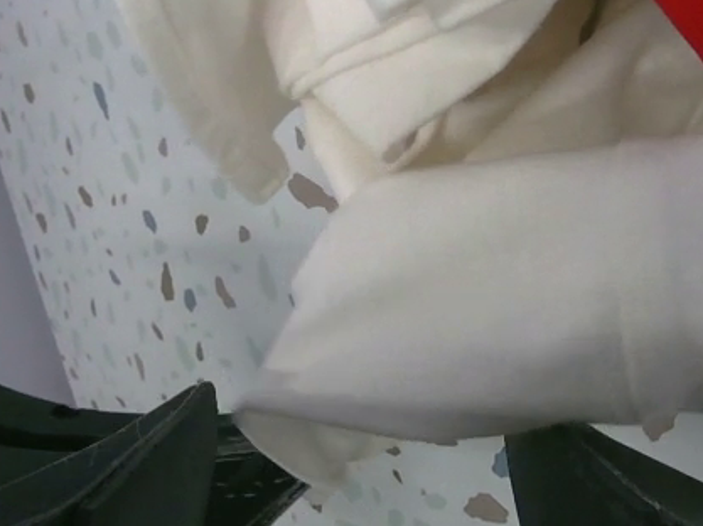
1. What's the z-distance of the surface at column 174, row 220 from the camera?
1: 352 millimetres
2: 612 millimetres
1: 352 millimetres
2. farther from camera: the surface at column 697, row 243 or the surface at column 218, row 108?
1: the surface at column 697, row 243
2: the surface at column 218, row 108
2: the surface at column 218, row 108
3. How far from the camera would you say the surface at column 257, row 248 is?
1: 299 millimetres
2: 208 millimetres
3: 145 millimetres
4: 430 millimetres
1: 299 millimetres
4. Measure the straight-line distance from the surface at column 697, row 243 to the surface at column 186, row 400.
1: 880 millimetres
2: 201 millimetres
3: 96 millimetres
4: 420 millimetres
3: 96 millimetres
